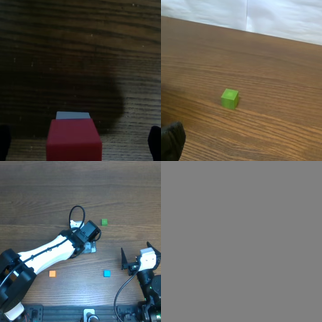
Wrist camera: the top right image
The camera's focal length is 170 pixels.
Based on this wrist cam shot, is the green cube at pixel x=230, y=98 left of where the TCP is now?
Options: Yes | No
Yes
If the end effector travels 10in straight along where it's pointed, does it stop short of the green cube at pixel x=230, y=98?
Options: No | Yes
No
